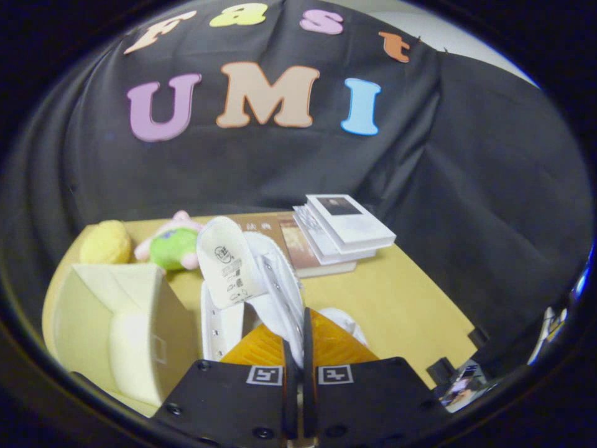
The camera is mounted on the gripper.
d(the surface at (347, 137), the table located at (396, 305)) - 0.761 meters.
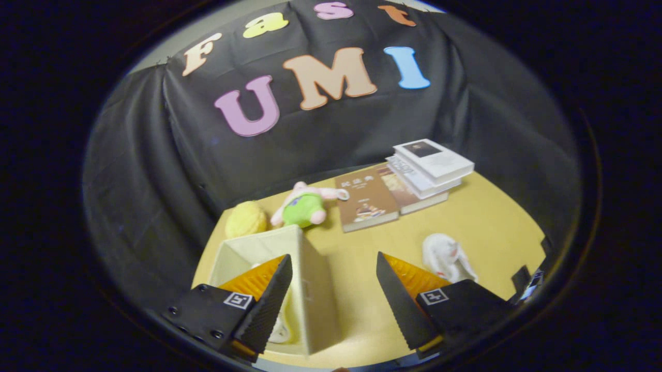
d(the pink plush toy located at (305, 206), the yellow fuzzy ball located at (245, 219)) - 0.227 meters.
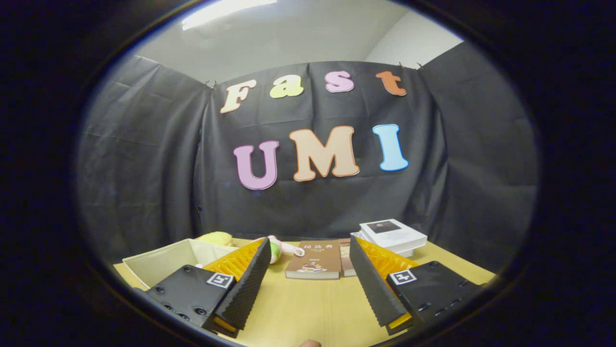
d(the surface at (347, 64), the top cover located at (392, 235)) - 1.347 meters.
